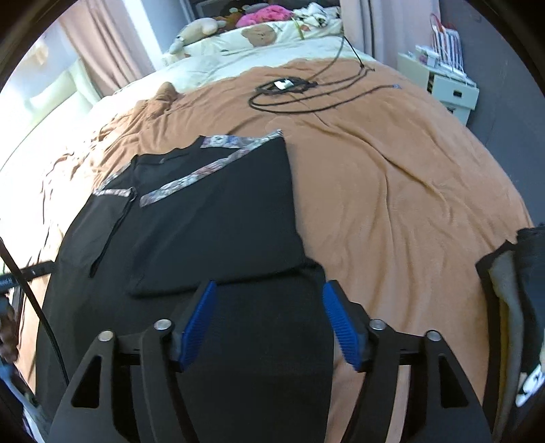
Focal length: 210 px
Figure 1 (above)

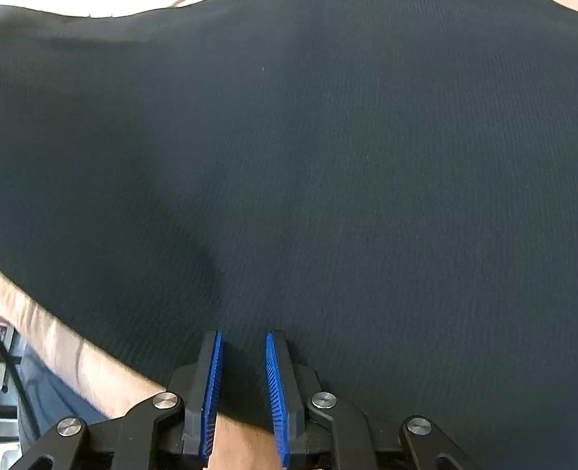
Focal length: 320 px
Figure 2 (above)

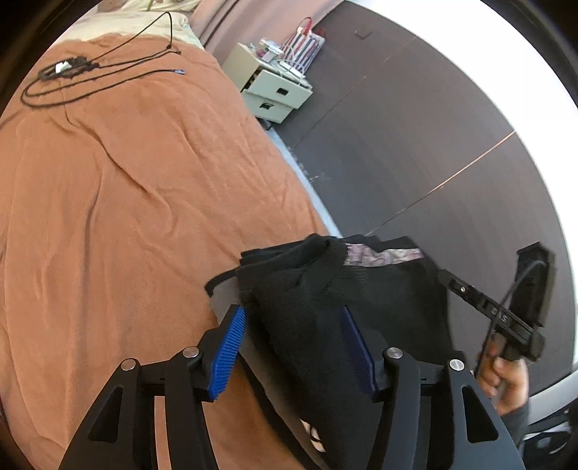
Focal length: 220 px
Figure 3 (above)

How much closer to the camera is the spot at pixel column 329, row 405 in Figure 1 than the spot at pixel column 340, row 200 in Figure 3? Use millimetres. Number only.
1058
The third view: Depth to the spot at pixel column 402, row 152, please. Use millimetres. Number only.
889
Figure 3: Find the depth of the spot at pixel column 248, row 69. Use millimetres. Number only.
803
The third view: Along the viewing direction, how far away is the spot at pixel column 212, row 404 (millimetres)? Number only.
149
